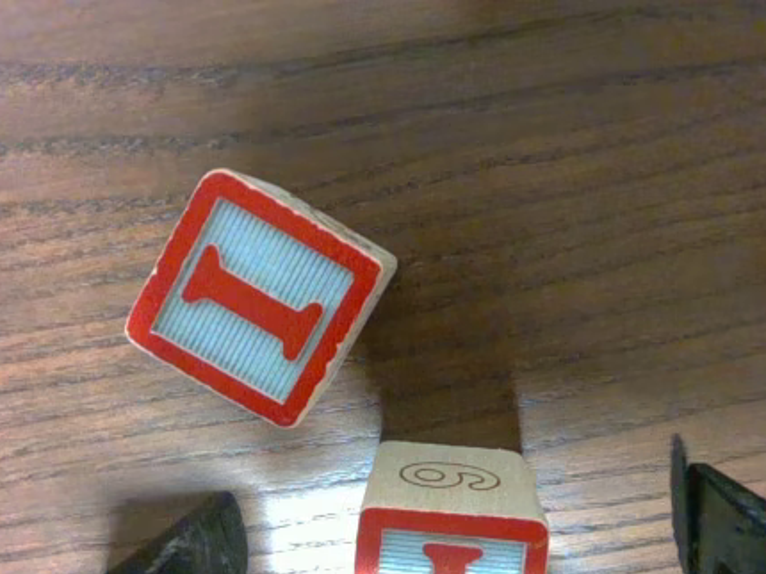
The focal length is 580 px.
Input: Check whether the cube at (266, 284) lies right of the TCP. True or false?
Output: False.
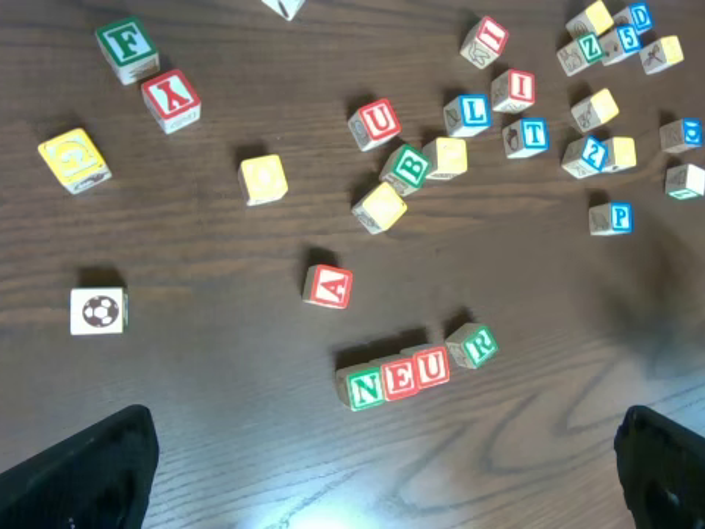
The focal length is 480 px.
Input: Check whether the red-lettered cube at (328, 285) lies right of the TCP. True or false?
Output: False.
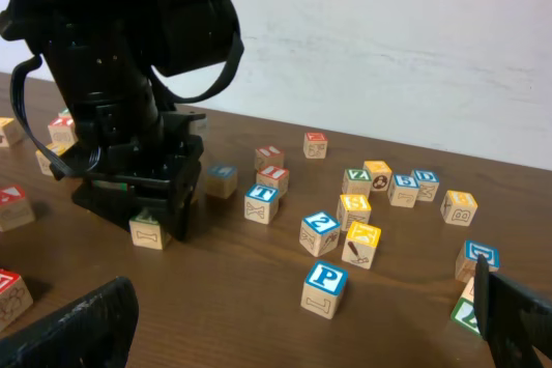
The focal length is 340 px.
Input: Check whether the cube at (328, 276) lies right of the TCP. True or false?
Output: True.
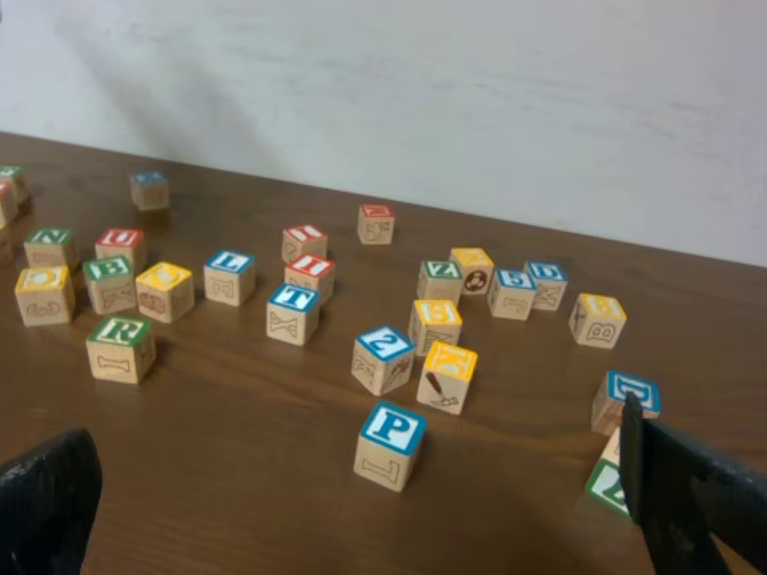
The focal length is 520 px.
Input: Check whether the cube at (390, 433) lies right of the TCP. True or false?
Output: True.
